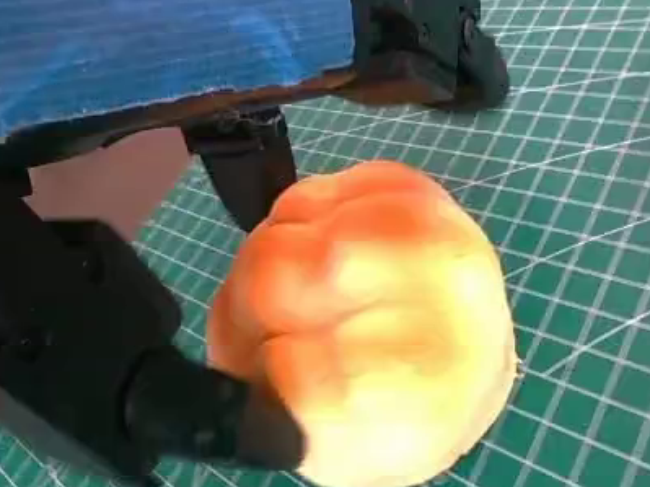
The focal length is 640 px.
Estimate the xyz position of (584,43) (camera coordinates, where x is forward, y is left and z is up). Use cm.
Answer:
(20.2, -8.5, 6.6)

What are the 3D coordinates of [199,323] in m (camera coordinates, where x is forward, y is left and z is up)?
(0.215, 0.041, -0.026)

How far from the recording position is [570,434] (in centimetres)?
14.1

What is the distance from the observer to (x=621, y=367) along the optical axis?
144 mm

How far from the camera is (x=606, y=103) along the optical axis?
0.185 metres

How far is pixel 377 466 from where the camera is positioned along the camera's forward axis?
126 millimetres

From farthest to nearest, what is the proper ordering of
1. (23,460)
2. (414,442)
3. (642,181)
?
1. (23,460)
2. (642,181)
3. (414,442)

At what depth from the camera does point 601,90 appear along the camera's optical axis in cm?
18.8

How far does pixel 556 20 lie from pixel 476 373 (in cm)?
14.3

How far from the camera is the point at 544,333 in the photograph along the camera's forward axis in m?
0.157

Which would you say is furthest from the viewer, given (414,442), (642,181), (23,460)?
(23,460)

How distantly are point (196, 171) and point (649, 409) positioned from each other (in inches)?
7.42

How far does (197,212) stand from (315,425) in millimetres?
145

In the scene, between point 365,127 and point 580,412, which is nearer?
point 580,412

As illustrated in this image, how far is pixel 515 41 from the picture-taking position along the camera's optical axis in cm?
21.8

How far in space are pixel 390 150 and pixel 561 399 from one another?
10.3 centimetres

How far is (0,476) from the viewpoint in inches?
8.60

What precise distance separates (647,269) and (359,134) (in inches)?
4.39

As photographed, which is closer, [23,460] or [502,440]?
[502,440]

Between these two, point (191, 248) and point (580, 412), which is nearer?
point (580, 412)

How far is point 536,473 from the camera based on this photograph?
141 millimetres

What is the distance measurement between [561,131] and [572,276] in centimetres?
5.0

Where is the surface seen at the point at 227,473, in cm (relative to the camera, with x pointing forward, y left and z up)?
(17.8, 2.6, -6.2)
